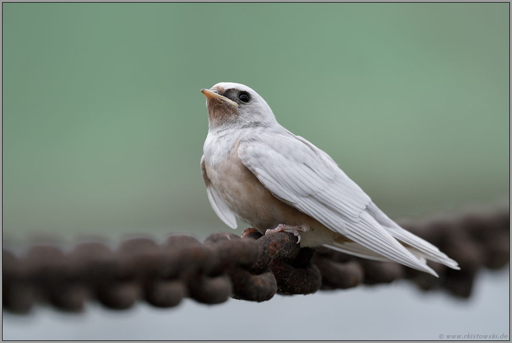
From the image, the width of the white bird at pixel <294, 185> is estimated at 48 mm.
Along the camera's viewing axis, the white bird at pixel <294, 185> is 288 mm out.
